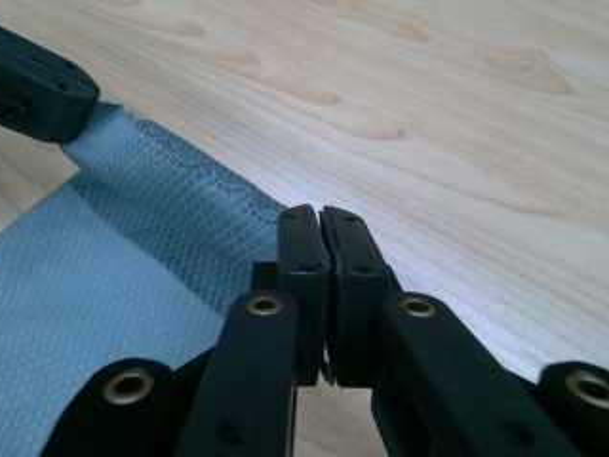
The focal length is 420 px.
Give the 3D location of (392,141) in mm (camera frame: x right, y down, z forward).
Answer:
(36, -36, 173)

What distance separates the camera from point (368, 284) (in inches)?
2.99

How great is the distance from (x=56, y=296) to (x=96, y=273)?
0.01 meters

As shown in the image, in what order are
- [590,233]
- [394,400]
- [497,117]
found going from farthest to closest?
[497,117], [590,233], [394,400]

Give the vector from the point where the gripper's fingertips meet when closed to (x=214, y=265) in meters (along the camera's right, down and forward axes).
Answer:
(-0.034, 0.006, 0.028)

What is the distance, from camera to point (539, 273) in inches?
5.72

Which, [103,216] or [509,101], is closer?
[103,216]

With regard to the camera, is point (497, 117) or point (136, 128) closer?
point (136, 128)

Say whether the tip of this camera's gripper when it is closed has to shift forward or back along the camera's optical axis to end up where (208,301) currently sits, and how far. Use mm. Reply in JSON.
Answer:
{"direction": "forward", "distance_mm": 24}

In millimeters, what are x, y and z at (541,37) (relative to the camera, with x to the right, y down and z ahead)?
(111, -90, 200)

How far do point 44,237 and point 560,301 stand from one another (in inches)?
7.41

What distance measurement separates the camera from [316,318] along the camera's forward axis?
7.7cm

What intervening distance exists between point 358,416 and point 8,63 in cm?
14.7

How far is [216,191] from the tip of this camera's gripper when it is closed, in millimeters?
31

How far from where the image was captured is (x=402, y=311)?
0.07 m

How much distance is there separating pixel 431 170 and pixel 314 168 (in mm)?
46

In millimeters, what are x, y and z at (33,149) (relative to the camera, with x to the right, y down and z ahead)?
(-122, -35, 178)

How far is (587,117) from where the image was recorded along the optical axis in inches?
6.95

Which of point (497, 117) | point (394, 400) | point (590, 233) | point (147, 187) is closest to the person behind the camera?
point (394, 400)

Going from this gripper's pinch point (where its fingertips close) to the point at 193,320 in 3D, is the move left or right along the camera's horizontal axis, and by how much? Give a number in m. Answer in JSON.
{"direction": "left", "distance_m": 0.039}

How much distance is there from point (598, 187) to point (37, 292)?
0.21 metres

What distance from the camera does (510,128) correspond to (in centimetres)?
17.5

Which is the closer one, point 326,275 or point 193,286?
point 326,275

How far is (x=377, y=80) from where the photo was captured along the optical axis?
190 mm

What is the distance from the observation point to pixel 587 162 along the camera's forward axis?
16.6cm

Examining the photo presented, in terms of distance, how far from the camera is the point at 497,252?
14.9 centimetres

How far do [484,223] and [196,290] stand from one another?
0.11 m
